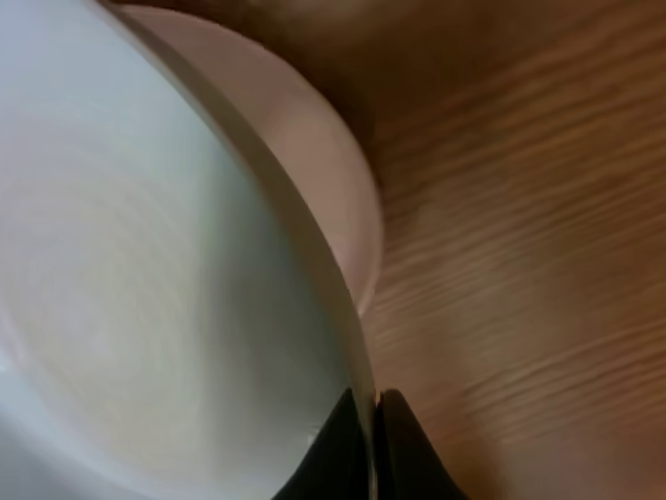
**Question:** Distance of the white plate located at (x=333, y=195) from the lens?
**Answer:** about 20.3 cm

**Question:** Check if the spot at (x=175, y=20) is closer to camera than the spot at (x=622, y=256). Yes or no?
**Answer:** yes

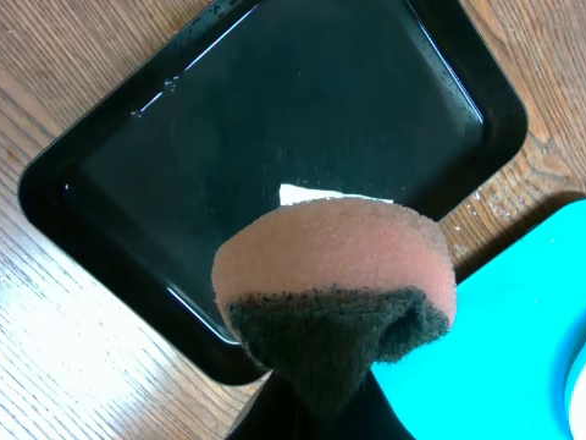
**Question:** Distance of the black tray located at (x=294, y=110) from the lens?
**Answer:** about 26.8 cm

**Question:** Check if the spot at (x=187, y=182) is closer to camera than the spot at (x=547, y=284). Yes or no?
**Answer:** yes

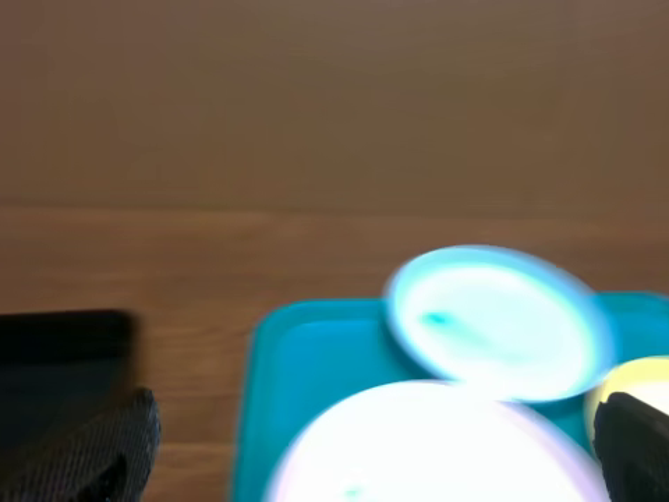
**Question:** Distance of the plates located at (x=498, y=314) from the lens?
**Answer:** about 39.9 cm

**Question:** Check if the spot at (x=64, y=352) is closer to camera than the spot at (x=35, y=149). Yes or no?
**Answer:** yes

